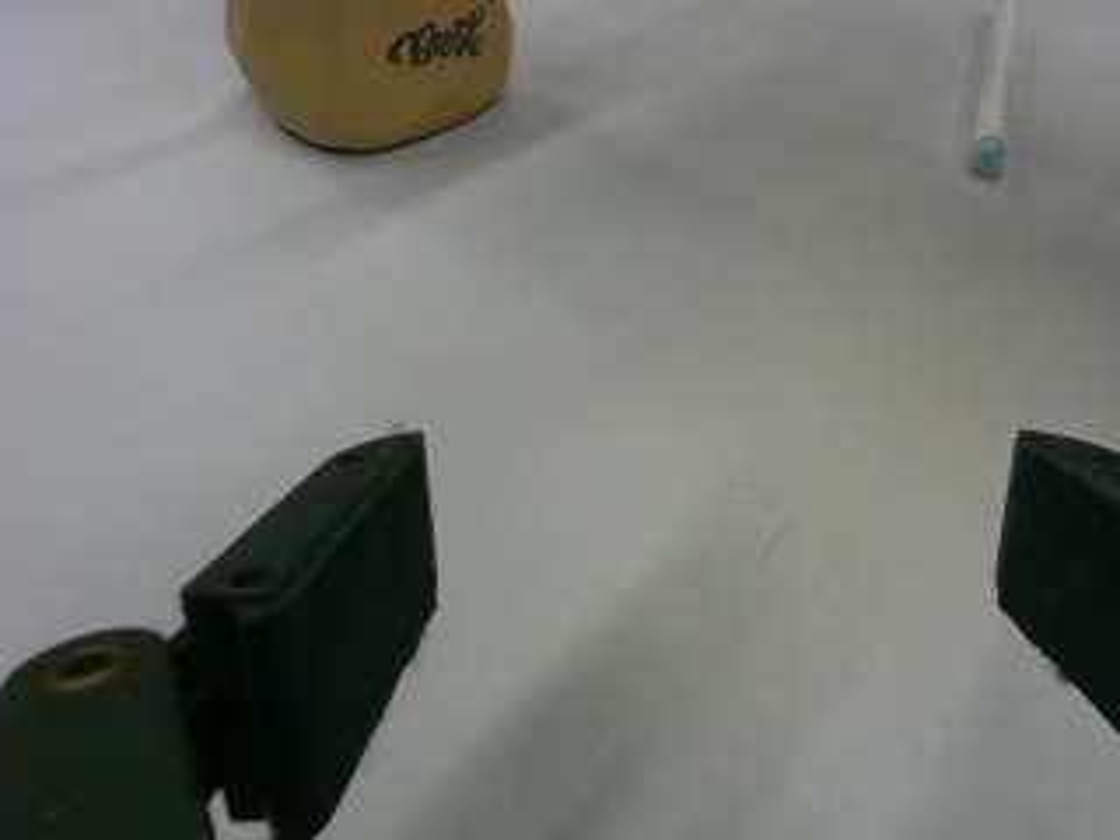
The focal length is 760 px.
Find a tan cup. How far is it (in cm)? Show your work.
Position in the image: (372, 71)
Edges: (246, 75), (505, 75)
Apparent span = 505 - 246 = 259 px
Actual span ≈ 7.6 cm
Distance = focal length * actual span / apparent span = 760 * 7.6 / 259 = 22.3 cm
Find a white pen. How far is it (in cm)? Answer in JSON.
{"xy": [985, 152], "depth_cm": 27.1}
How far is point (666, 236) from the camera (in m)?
0.231
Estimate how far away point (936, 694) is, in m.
0.152
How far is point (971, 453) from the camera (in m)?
0.194
